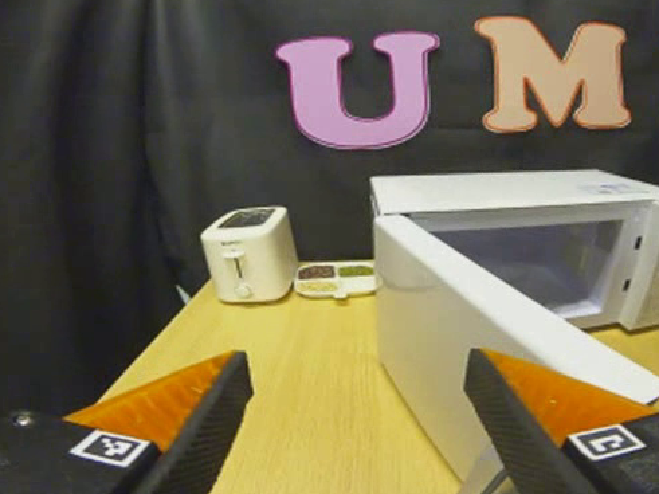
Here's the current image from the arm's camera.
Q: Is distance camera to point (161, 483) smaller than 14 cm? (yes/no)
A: yes
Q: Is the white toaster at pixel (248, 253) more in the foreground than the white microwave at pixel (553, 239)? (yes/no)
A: no
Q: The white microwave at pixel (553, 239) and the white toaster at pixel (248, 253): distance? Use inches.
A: 18.1
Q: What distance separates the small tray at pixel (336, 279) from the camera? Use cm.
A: 78.0
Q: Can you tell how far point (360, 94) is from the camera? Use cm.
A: 78.2
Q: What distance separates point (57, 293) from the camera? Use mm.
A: 669
